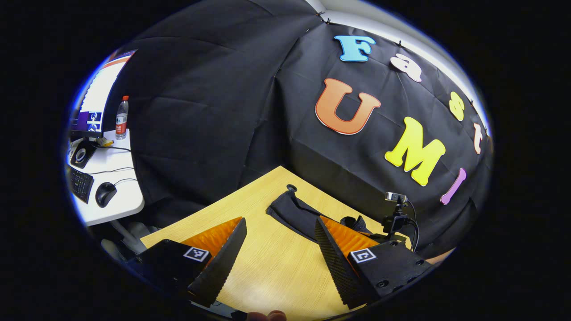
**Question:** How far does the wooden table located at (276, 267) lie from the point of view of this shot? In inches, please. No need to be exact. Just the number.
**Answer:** 10

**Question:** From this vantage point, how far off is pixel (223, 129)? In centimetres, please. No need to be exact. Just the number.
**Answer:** 73

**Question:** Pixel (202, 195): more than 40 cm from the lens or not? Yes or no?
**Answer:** Yes.

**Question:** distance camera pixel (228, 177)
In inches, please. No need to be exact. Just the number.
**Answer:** 36

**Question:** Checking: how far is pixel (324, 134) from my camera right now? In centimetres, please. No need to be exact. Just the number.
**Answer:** 71

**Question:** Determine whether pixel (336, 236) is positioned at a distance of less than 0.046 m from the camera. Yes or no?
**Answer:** No.

